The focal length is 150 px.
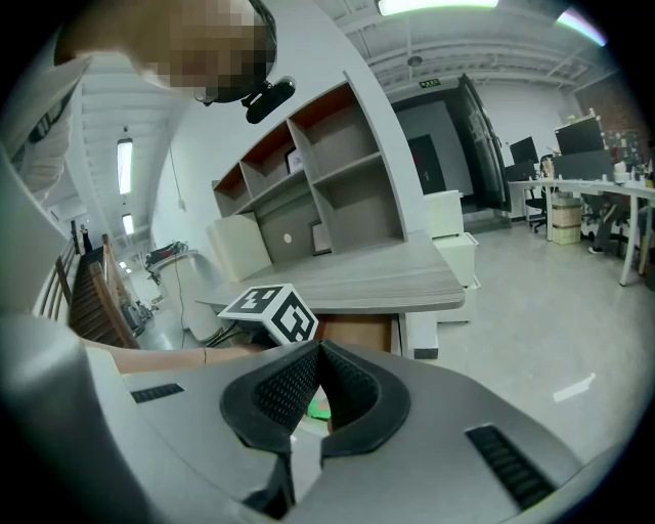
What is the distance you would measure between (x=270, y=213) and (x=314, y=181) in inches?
14.91

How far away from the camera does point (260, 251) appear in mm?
830

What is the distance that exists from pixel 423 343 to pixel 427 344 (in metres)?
0.024

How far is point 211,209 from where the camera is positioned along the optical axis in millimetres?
1019

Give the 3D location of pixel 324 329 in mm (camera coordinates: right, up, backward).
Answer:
(-1, -171, -383)

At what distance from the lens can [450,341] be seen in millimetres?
722

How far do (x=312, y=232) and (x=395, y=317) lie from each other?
1.774 feet

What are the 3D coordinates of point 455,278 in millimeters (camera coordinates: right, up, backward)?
(192, -23, -187)

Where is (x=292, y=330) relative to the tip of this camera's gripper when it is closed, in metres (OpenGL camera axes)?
(-0.026, -0.014, -0.040)

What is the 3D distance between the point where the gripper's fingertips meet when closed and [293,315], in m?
0.058

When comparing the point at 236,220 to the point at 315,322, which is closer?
the point at 315,322

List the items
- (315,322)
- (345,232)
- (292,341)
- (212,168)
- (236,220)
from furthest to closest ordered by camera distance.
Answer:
(212,168), (236,220), (345,232), (315,322), (292,341)

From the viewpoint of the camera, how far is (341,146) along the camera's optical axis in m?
0.513

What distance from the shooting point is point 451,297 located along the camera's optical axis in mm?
159

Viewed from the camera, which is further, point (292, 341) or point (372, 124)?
point (372, 124)

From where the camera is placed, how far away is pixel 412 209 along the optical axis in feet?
1.645

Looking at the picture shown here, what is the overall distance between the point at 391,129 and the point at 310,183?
35.5 cm

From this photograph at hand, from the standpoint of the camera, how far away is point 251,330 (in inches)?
5.50

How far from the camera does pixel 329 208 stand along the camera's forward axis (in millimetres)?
585

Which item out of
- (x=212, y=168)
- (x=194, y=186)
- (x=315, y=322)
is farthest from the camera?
(x=194, y=186)

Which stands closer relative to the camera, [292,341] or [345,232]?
[292,341]

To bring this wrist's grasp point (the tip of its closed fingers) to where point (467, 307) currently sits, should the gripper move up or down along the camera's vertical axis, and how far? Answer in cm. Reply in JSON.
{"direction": "down", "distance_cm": 22.3}

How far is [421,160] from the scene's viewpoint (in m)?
3.317

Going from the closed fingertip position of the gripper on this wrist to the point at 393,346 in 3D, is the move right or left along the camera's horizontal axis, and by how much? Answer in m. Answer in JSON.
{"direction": "right", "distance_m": 0.120}

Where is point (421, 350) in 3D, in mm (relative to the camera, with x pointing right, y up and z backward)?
(527, -480, -704)

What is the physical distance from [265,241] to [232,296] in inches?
17.60

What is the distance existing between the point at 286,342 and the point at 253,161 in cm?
83.3
